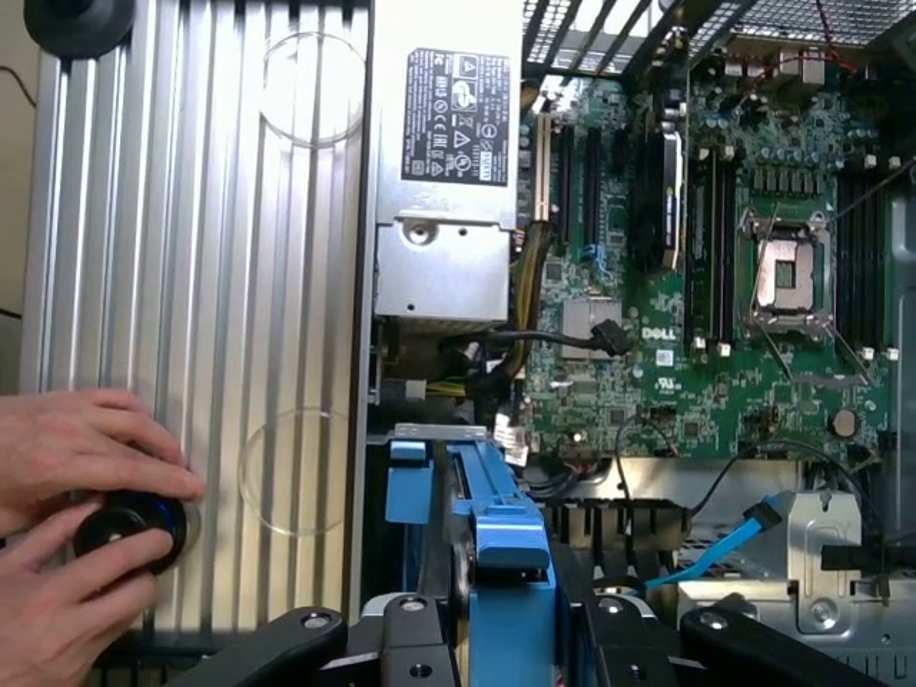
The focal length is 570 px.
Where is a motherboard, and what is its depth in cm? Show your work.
Pixel: (759, 322)
Endpoints: (709, 457), (711, 61)
Apparent span = sqrt((711 - 709)^2 + (457 - 61)^2) = 396 px
Actual span: about 30.2 cm
Depth = focal length * actual span / apparent span = 570 * 30.2 / 396 = 43.5 cm
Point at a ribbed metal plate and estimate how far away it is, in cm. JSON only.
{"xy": [192, 246], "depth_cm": 42.1}
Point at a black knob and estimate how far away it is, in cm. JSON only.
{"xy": [129, 514], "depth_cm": 36.1}
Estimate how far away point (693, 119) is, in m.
0.429
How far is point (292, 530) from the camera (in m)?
0.420
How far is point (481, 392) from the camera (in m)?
0.346
